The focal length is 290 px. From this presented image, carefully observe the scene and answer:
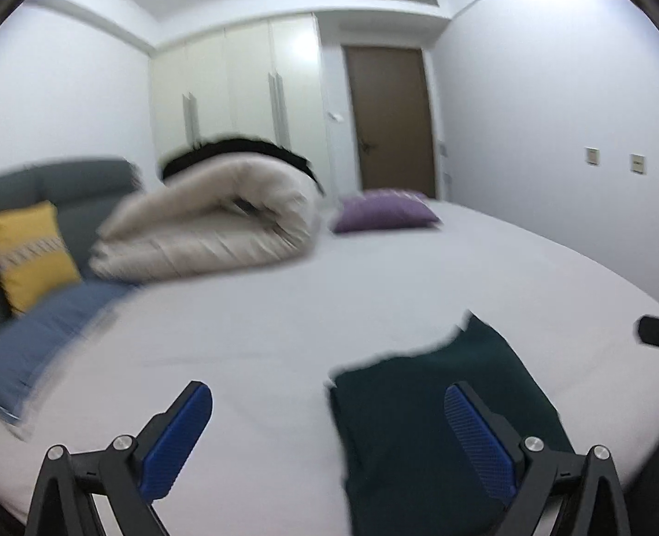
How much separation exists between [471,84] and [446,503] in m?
2.887

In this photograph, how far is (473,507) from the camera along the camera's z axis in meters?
0.147

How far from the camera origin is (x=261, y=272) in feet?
2.654

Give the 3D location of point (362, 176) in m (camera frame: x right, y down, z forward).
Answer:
(0.343, -0.959, 2.838)

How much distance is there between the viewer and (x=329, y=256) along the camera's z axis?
2.851 feet

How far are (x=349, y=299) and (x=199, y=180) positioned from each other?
60.2 centimetres

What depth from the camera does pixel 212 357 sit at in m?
0.434

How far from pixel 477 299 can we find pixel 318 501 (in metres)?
0.470

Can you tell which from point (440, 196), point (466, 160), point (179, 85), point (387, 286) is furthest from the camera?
point (440, 196)

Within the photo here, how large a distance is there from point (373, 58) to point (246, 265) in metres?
2.874

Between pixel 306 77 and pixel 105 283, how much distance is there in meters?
2.196

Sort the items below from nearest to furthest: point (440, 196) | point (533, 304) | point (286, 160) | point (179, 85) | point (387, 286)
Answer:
1. point (533, 304)
2. point (387, 286)
3. point (286, 160)
4. point (179, 85)
5. point (440, 196)

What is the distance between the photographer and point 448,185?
2.808 metres

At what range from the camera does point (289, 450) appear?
0.839 feet

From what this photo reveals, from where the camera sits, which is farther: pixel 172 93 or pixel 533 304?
pixel 172 93

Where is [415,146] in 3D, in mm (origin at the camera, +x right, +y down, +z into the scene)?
(917, -1327, 2772)

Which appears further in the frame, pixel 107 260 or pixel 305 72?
pixel 305 72

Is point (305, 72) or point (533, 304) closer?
point (533, 304)

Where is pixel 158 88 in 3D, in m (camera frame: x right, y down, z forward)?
(-1.531, -1.698, 1.859)

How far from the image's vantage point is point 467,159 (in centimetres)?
235.8

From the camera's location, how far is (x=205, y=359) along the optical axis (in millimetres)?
430

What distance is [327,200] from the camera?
237.9cm

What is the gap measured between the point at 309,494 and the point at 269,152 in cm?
109.5
